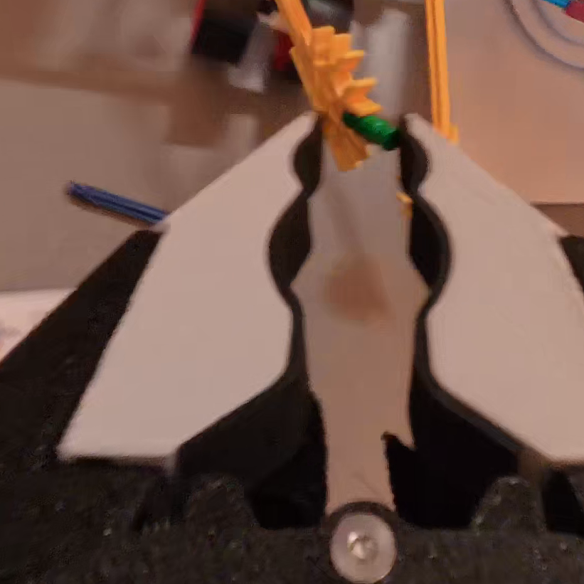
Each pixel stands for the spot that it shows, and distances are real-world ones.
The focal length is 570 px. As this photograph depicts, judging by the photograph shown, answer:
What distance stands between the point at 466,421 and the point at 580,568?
21mm

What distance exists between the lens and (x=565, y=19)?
257 millimetres

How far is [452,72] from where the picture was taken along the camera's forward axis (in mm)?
256

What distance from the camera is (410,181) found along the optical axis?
0.122 m

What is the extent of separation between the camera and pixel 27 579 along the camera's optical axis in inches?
2.46

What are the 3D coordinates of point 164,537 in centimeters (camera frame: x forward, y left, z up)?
(5.9, 1.0, -2.1)

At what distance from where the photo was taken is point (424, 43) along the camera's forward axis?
0.843ft

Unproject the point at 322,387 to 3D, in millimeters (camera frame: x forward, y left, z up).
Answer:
(245, -16, -35)

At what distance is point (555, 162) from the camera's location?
26.2 centimetres

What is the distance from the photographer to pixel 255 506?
240mm

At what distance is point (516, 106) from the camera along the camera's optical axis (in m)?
0.260
